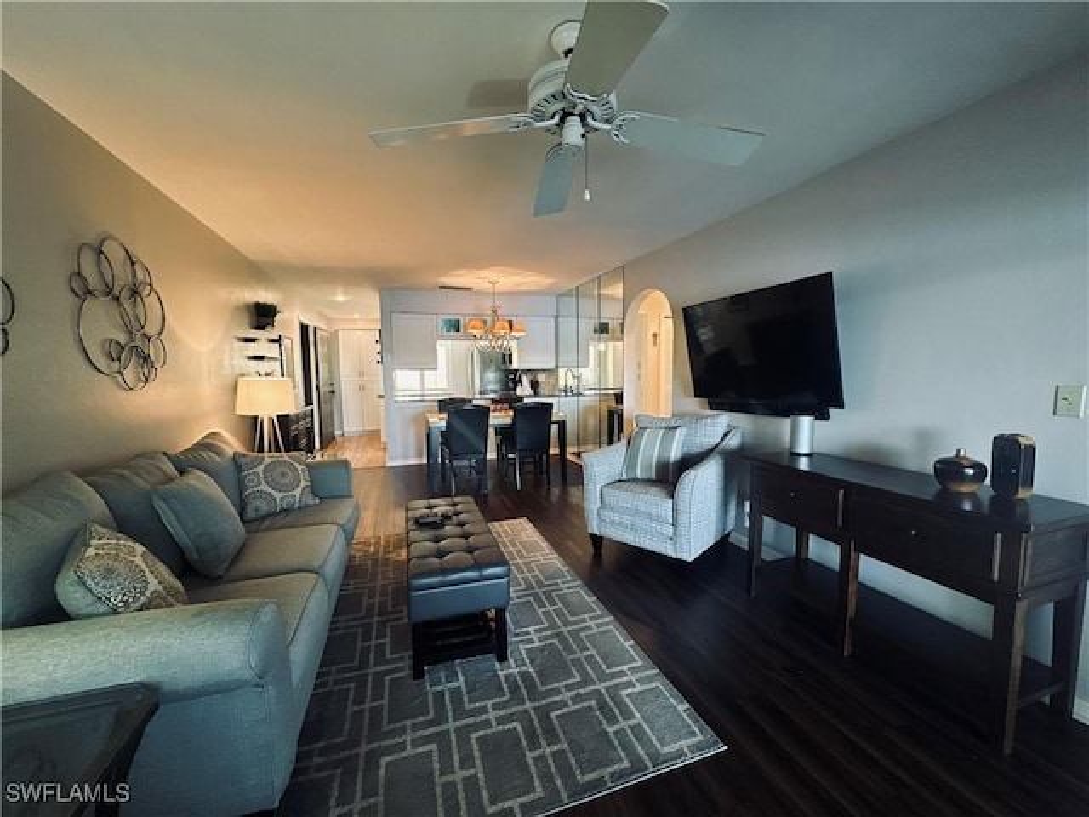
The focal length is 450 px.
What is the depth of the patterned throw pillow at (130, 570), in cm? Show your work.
Opposite edges: (55, 589), (186, 589)
Actual span ≈ 38.2 cm
Apparent span = 186 - 55 = 131 px
Distance = focal length · actual span / apparent span = 450 · 38.2 / 131 = 131.2 cm
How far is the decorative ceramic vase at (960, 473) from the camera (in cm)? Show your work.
Opposite edges: (932, 470), (987, 470)
Actual span ≈ 21.2 cm
Apparent span = 987 - 932 = 55 px
Distance = focal length · actual span / apparent span = 450 · 21.2 / 55 = 173.5 cm
